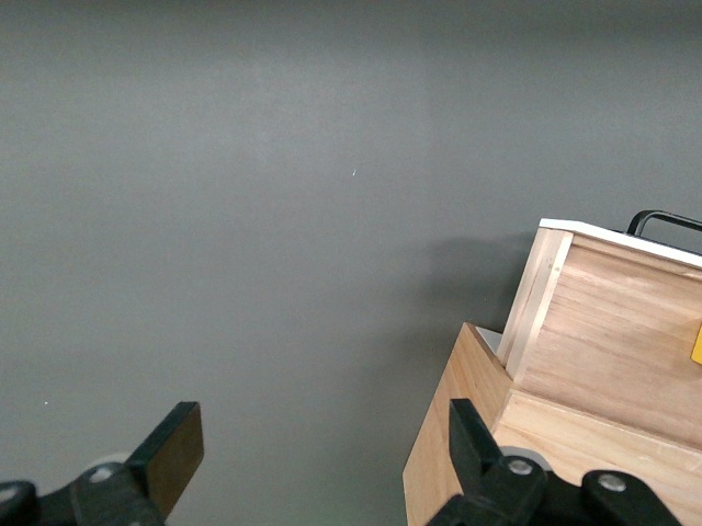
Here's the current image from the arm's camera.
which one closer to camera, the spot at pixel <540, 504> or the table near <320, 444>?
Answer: The spot at pixel <540, 504>, I think.
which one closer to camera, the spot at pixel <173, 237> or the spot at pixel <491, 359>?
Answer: The spot at pixel <491, 359>, I think.
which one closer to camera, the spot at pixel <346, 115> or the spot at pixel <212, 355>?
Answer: The spot at pixel <346, 115>, I think.
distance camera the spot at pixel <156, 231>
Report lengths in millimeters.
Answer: 585 millimeters or so.
